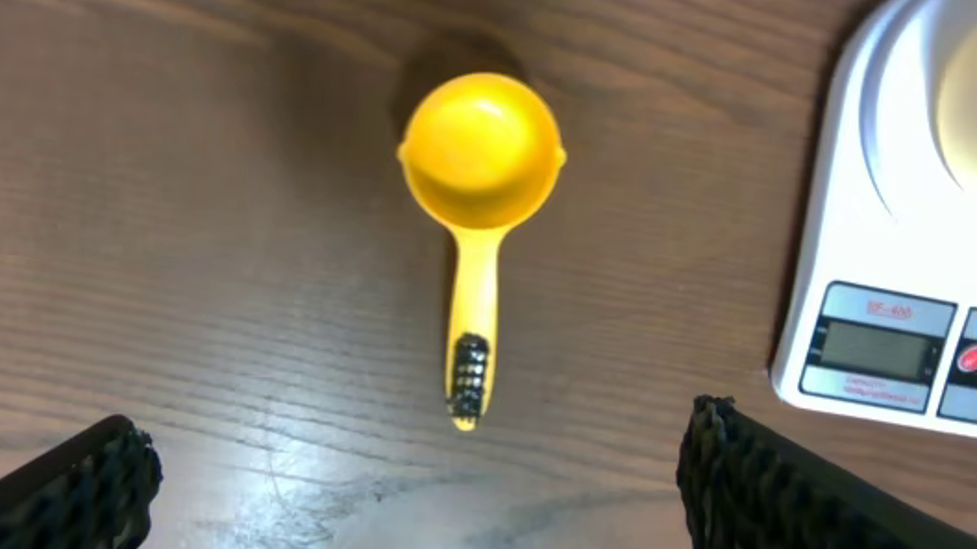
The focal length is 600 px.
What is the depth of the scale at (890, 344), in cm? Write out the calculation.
True span: about 19.4 cm
Edges: (888, 2), (888, 420)
Span in pixels = 420 - 2 = 418 px
Distance = focal length * true span / span in pixels = 600 * 19.4 / 418 = 27.8 cm
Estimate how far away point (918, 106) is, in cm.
25.8
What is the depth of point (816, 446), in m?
0.291
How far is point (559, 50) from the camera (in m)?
0.276
